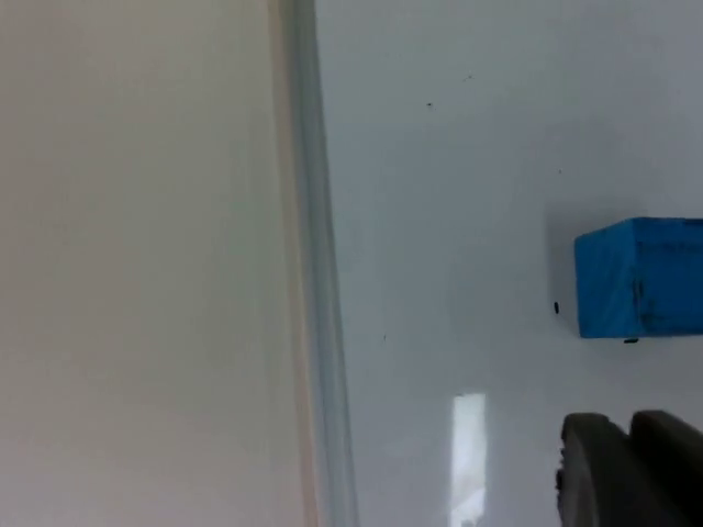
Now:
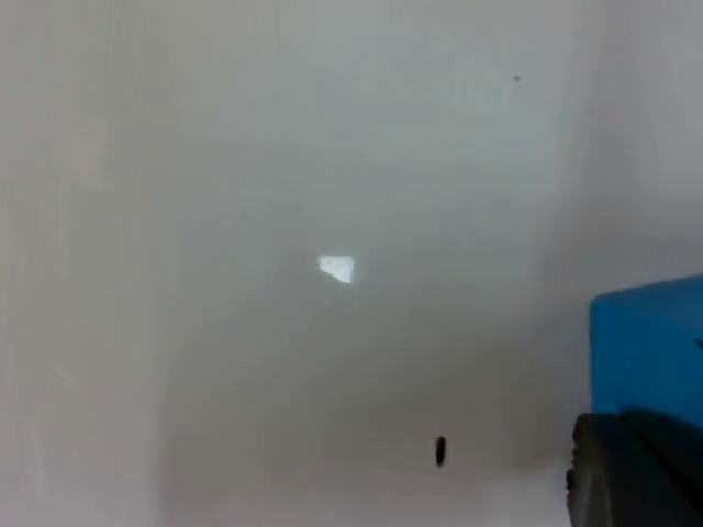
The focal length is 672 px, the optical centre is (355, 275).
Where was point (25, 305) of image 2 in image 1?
[409, 259]
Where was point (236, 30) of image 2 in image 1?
[458, 170]
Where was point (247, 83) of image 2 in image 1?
[464, 185]
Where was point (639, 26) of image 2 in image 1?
[602, 144]
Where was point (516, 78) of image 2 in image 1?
[557, 170]
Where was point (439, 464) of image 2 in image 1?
[558, 315]
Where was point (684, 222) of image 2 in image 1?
[643, 214]
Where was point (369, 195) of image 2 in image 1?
[510, 216]
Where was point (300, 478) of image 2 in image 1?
[504, 318]
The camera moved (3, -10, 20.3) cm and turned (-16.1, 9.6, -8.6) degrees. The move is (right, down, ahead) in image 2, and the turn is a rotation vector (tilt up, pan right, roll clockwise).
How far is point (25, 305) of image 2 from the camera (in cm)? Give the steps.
Match in image 1: (409, 259)
Lens distortion: small
Without the rotation = (409, 259) rotated by (16.1, -9.6, 8.6) degrees = (312, 64)
Disparity in x = 312 - 25 = 287 px
Pixels from centre = 312 - 355 = -43 px
Depth = (focal length · move right - pixels from centre · move ahead) / disparity = (672 · 3 - (-43) · 20.3) / 287 = (2016 - (-872.9)) / 287 = 2888.9 / 287 = 10.1 cm
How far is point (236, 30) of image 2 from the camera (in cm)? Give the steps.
Match in image 1: (458, 170)
Lens distortion: small
Without the rotation = (458, 170) rotated by (16.1, -9.6, 8.6) degrees = (379, -25)
Disparity in x = 379 - 236 = 143 px
Pixels from centre = 379 - 355 = 24 px
Depth = (focal length · move right - pixels from centre · move ahead) / disparity = (672 · 3 - 24 · 20.3) / 143 = (2016 - 487.2) / 143 = 1528.8 / 143 = 10.7 cm
